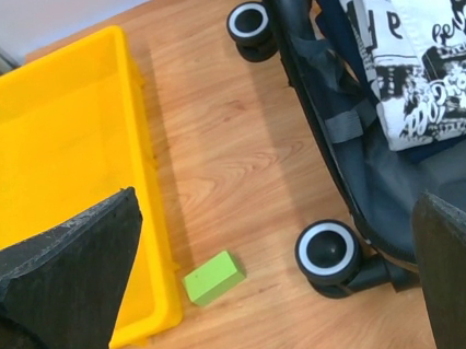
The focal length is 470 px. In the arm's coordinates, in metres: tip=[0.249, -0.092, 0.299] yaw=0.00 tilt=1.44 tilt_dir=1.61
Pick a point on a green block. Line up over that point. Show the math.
Green block: at (212, 275)
Spot straight below the gripper: (377, 341)
Error right in the picture ≈ -0.138 m
Error up in the picture ≈ 0.057 m
Picture right, in the arm's axes = (cos(yaw), sin(yaw)) = (cos(0.00), sin(0.00)) = (1.000, 0.000)
Picture up, in the arm's axes = (-sin(yaw), cos(yaw)) = (0.000, 1.000)
Move = error right * picture right + error up * picture up = -0.138 * (1.000, 0.000) + 0.057 * (0.000, 1.000) = (-0.138, 0.057) m
New position = tip + move = (0.249, -0.092) + (-0.138, 0.057) = (0.111, -0.035) m
Length of the move = sqrt((-0.138)^2 + 0.057^2) = 0.149 m
Lined up before the move (within 0.02 m)? 0.149 >= 0.02, so no
